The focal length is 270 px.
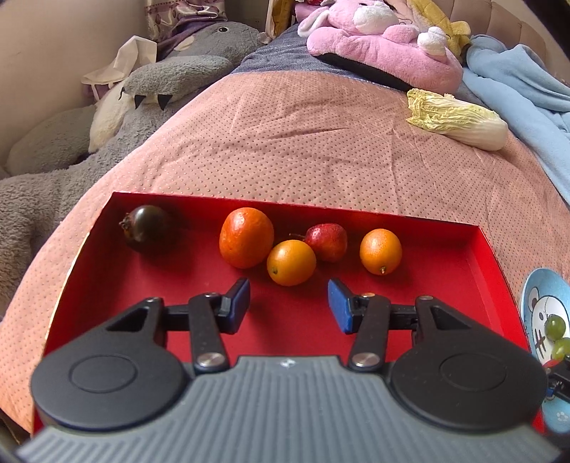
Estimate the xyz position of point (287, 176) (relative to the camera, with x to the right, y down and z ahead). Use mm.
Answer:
(-1, -43, 259)

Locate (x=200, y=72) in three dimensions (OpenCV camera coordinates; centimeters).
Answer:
(-26.1, -43.1, 66.0)

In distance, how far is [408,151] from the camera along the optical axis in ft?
1.057

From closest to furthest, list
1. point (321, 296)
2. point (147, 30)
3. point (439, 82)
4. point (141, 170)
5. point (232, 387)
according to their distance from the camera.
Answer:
point (232, 387) → point (321, 296) → point (141, 170) → point (439, 82) → point (147, 30)

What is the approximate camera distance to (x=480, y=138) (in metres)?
0.360

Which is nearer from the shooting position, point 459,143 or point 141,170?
point 141,170

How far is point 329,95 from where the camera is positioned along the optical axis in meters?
0.386

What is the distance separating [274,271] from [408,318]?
97 millimetres

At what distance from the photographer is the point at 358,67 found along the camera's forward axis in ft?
1.546

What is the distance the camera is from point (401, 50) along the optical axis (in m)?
0.417

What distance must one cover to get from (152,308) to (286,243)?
10.3 centimetres

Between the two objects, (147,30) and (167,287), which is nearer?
(167,287)

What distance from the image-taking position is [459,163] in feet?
1.095

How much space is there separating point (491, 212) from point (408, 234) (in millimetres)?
181

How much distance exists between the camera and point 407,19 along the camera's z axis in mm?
818

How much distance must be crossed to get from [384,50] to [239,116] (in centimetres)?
35.0

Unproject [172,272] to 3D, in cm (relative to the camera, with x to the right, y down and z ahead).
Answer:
(-8.3, 3.8, 17.4)

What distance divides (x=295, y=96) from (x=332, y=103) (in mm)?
62

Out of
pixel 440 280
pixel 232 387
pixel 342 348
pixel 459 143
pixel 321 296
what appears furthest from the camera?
pixel 459 143

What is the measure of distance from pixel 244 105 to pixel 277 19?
3.471 feet

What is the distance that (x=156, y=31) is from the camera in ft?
3.207

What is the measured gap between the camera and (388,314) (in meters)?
0.084
